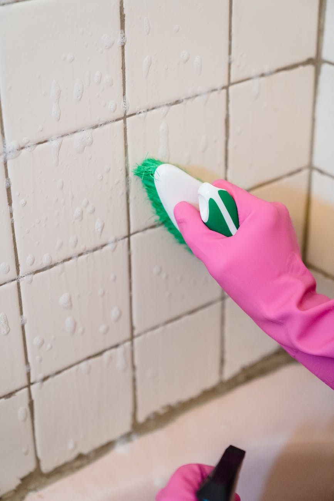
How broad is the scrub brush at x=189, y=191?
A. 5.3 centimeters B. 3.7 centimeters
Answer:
A
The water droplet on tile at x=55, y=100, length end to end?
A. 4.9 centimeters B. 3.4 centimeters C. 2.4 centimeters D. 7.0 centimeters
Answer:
B
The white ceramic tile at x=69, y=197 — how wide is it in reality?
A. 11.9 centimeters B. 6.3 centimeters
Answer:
A
